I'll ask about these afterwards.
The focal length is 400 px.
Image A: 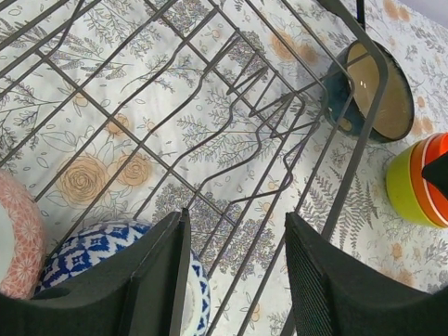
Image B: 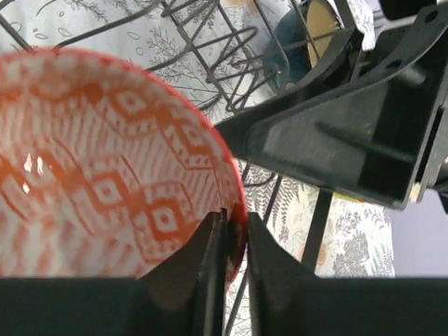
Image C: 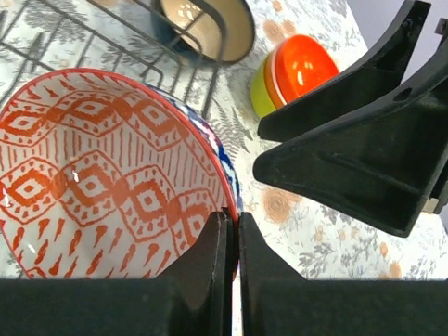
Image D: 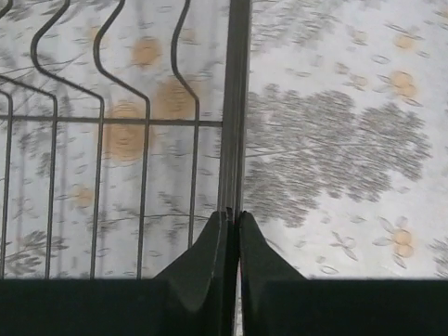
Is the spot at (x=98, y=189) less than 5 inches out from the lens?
no
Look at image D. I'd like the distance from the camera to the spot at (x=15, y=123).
roughly 11.1 inches
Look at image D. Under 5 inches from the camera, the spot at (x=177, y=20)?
no
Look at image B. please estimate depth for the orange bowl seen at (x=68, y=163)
roughly 6.7 inches
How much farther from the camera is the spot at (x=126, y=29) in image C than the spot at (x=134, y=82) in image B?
11.7 inches
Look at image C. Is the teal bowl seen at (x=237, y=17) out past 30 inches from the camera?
no
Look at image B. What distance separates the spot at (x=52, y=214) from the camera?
roughly 7.1 inches
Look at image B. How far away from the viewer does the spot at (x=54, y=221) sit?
roughly 7.1 inches
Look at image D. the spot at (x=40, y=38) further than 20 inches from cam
no
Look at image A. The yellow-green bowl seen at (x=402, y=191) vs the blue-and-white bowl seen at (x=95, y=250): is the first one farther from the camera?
yes
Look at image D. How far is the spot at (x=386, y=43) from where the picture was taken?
roughly 9.5 inches
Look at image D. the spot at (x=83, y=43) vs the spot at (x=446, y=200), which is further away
the spot at (x=83, y=43)
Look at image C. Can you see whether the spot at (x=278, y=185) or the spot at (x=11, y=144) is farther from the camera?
the spot at (x=278, y=185)
